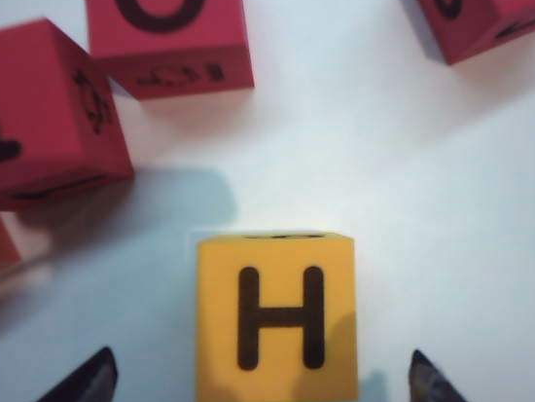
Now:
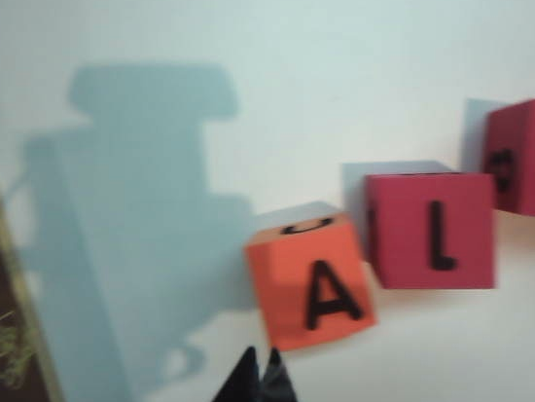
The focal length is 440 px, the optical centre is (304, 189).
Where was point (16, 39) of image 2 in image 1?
out of view
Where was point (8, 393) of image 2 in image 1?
out of view
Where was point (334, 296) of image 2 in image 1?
out of view
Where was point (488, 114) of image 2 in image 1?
out of view
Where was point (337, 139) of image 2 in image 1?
out of view
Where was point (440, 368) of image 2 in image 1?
[148, 320]
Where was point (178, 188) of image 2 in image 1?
out of view
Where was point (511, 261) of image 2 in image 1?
[199, 157]
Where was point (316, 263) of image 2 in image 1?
out of view
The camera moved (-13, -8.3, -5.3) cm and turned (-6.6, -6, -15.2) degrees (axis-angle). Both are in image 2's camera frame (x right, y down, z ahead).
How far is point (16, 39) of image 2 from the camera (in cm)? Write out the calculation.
In image 1: out of view, so can't triangulate
Depth by eye ~ 24.7 cm
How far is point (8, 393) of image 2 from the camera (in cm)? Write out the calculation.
In image 1: out of view, so can't triangulate
Depth by eye ~ 22.6 cm
